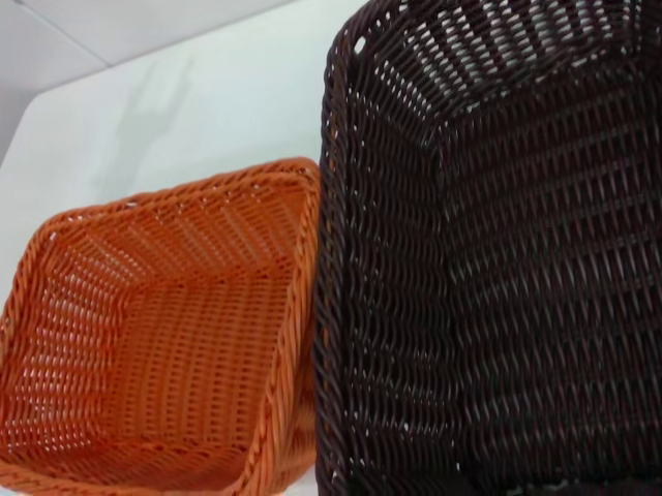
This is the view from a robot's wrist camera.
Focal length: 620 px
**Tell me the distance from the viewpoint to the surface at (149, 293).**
Maybe 52.5 cm.

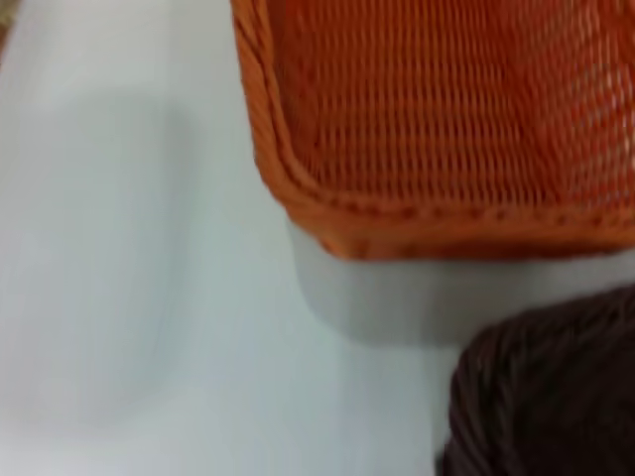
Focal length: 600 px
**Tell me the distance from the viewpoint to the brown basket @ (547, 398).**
Maybe 26.2 cm.

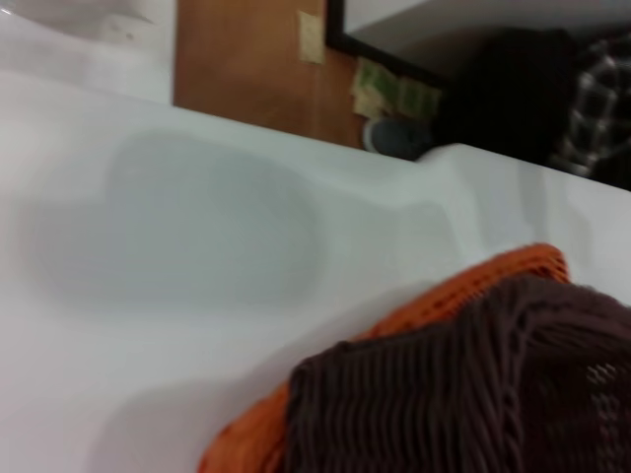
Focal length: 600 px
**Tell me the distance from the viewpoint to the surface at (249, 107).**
Maybe 132.2 cm.

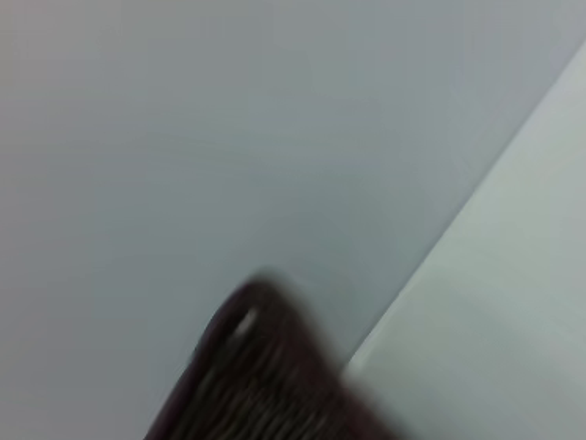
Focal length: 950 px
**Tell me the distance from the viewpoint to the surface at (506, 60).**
Maybe 45.5 cm.

